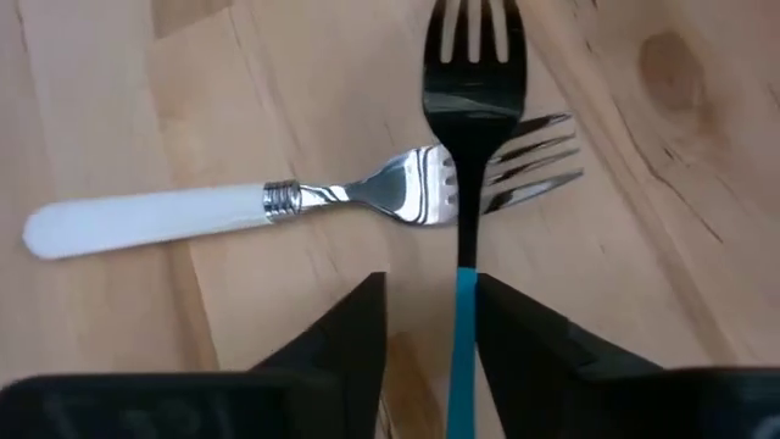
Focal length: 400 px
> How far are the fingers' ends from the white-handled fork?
about 12.0 centimetres
